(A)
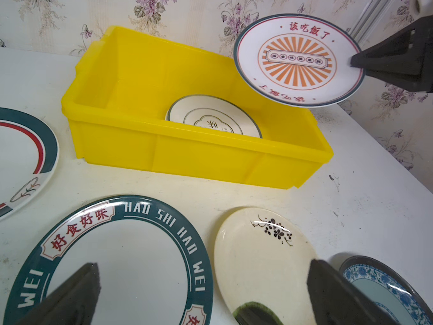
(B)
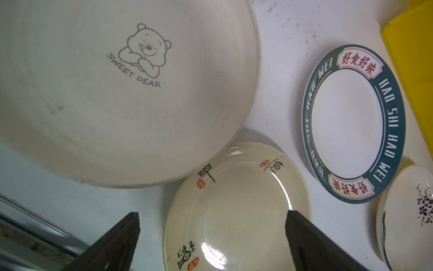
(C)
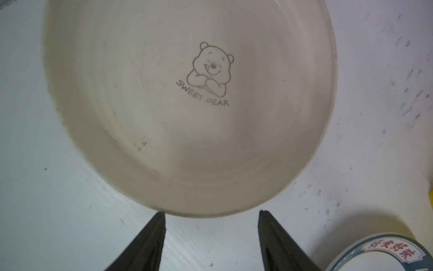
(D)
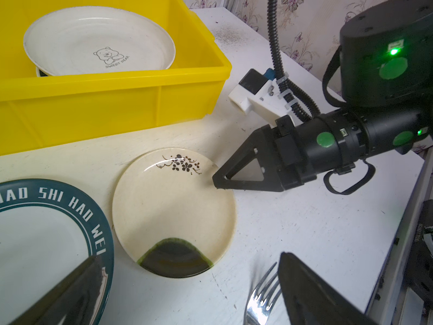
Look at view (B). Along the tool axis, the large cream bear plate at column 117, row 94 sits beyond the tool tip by 6.8 centimeters.
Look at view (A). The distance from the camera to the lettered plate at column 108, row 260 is 22.8 centimeters.
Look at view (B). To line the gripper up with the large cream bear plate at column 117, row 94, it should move 7.9 centimeters to the left and 5.8 centimeters up.
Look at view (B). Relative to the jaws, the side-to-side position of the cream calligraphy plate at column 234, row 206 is 2.2 centimeters to the right.
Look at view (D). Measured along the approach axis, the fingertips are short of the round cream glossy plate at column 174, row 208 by 12.4 centimeters.
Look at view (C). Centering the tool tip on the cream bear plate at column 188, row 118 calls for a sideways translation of 1.9 centimeters to the left.
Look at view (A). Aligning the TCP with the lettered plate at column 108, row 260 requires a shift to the left.
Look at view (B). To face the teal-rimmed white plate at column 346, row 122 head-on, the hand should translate 18.1 centimeters to the right and 0.9 centimeters up.
